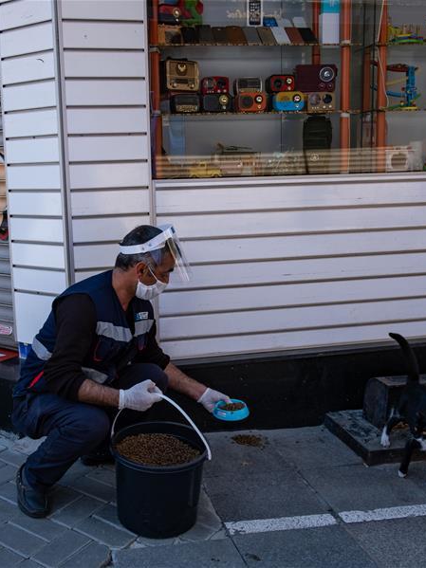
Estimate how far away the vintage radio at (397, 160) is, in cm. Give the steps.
Endpoints: (385, 158), (413, 158)
True size ≈ 22.9 cm
Size in pixels = 413 - 385 = 28 px
Focal length ≈ 660 px
Depth = focal length · true size / size in pixels = 660 · 22.9 / 28 = 539.8 cm
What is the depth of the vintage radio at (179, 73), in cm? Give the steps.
Endpoints: (164, 75), (199, 75)
True size ≈ 26.5 cm
Size in pixels = 199 - 164 = 35 px
Depth = focal length · true size / size in pixels = 660 · 26.5 / 35 = 499.7 cm
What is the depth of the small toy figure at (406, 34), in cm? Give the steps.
Endpoints: (388, 35), (424, 36)
True size ≈ 29.1 cm
Size in pixels = √((424 - 388)² + (36 - 35)²) = 36 px
Depth = focal length · true size / size in pixels = 660 · 29.1 / 36 = 533.5 cm
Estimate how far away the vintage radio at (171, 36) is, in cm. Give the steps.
Endpoints: (157, 35), (181, 35)
True size ≈ 18.0 cm
Size in pixels = 181 - 157 = 24 px
Depth = focal length · true size / size in pixels = 660 · 18.0 / 24 = 495.0 cm
